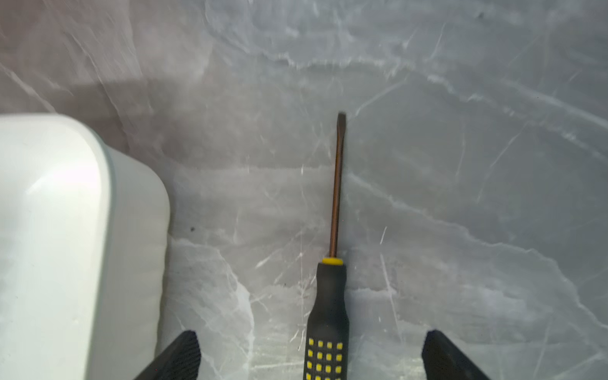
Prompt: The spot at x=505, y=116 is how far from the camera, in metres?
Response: 0.168 meters.

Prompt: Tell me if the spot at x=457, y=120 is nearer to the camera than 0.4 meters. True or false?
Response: true

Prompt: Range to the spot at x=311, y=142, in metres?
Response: 0.191 meters, roughly.

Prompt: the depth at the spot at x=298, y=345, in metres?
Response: The camera is 0.169 meters from the spot at x=298, y=345.

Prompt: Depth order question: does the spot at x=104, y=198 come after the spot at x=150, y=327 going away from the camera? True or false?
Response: false

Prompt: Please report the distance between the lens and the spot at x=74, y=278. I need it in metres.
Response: The depth is 0.200 meters.

